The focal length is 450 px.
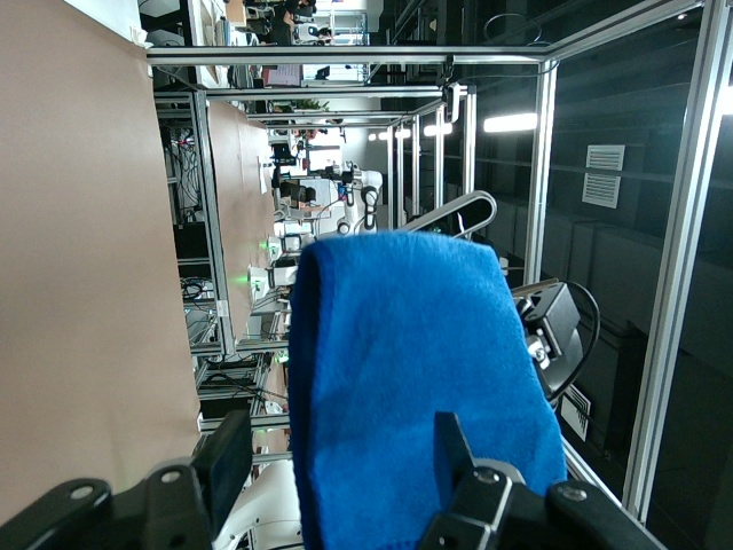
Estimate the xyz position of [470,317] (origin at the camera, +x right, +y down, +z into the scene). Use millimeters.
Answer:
(42, 16, 186)

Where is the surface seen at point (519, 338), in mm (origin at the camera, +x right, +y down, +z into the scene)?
(64, 25, 191)

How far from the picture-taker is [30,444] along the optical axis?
0.64 m

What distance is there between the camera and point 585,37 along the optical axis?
1069 mm

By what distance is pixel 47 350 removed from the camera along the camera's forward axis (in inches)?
27.37

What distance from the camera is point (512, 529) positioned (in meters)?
0.10

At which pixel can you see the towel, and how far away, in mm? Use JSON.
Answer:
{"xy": [412, 344], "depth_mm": 177}

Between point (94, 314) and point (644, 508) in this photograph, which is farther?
point (644, 508)

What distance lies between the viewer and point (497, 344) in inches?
7.32

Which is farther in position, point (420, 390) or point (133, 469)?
point (133, 469)

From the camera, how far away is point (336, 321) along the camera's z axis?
16.9cm

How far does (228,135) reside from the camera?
2.21 meters

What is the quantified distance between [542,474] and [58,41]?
990 mm

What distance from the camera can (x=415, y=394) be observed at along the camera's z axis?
0.17 metres

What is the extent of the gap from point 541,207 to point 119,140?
47.54 inches

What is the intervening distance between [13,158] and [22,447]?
416 mm

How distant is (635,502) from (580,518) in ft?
3.69
